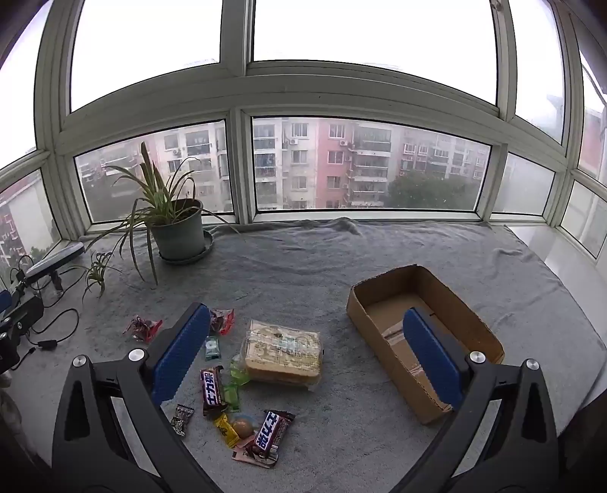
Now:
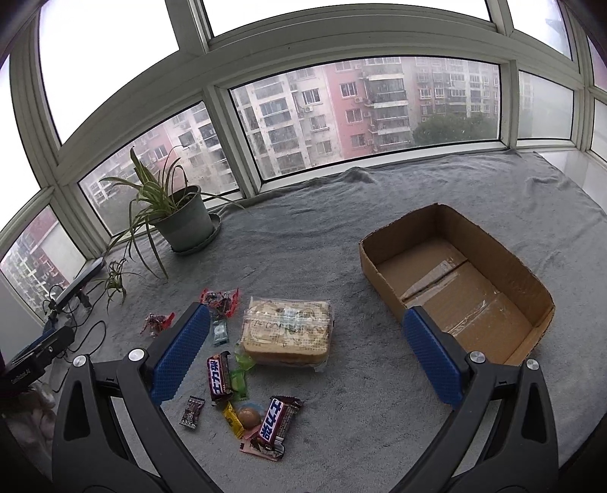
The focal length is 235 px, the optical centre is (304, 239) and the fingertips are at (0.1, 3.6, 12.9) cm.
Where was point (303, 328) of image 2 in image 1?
[300, 353]
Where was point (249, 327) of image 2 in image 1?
[253, 346]
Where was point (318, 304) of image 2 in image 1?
[311, 334]
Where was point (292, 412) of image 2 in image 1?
[286, 424]
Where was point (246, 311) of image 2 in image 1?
[248, 332]
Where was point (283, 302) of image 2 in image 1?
[281, 329]
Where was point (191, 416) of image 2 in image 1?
[180, 424]
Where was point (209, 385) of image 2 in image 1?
[202, 395]
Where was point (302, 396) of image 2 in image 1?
[293, 411]
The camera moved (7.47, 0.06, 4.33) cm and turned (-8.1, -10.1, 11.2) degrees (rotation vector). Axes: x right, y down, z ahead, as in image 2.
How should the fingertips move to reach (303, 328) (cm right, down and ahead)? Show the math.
In image 1: (300, 353)
Lens distortion: small
Without the rotation = (300, 353) rotated by (8.1, 10.1, -11.2) degrees = (359, 311)
Parallax in x = 359 − 303 = 56 px
Pixels from centre = 359 − 304 = 55 px
Depth = (focal length × move right − pixels from centre × move ahead) / parallax = (235 × 7.47 − 55 × 4.33) / 56 = (1755.45 − 238.15) / 56 = 1517.3 / 56 = 27.1 cm
Right of the camera ≈ -0.1 cm
Down from the camera ≈ 10.9 cm
Offset = (right, down, depth) − fingertips = (-0.1, 10.9, 27.1) − (0.1, 3.6, 12.9) = (-0.2, 7.3, 14.2) cm
Between the fingers? no
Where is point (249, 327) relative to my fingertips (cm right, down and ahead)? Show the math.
In image 1: (253, 346)
Lens distortion: small
Without the rotation = (253, 346) rotated by (8.1, 10.1, -11.2) degrees = (314, 310)
Parallax in x = 314 − 249 = 65 px
Pixels from centre = 314 − 304 = 10 px
Depth = (focal length × move right − pixels from centre × move ahead) / parallax = (235 × 7.47 − 10 × 4.33) / 65 = (1755.45 − 43.3) / 65 = 1712.15 / 65 = 26.3 cm
Right of the camera ≈ -6.6 cm
Down from the camera ≈ 10.5 cm
Offset = (right, down, depth) − fingertips = (-6.6, 10.5, 26.3) − (0.1, 3.6, 12.9) = (-6.7, 6.9, 13.4) cm
Between the fingers? no
